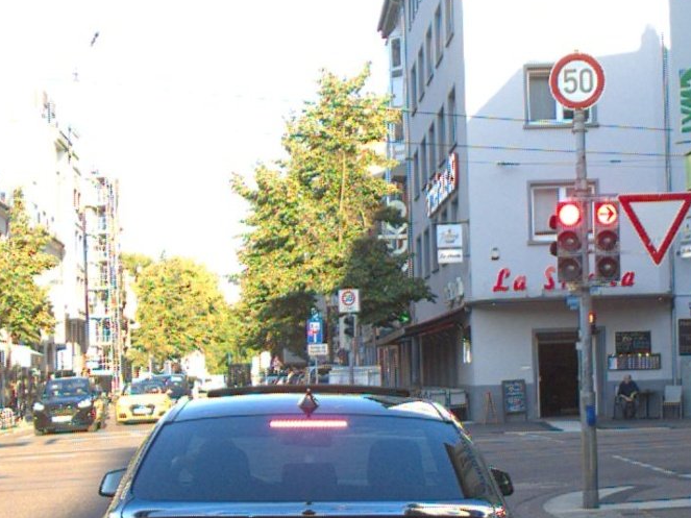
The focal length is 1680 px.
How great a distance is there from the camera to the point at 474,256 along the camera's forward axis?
1849 inches

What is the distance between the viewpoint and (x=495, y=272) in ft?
154

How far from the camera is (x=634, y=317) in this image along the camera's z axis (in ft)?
154

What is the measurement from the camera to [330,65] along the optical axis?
50269 mm

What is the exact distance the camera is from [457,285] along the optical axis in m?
49.9

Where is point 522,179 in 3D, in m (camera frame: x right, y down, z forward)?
(4.93, -2.08, 47.15)

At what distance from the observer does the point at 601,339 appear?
154 feet

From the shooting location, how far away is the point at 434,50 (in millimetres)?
56374

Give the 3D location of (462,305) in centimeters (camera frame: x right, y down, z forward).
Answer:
(343, 133, 4958)

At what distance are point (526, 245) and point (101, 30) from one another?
2528 cm

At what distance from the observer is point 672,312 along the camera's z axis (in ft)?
154

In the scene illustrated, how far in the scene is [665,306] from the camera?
4714cm

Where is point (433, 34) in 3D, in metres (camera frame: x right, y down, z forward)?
(2.91, -7.05, 56.29)
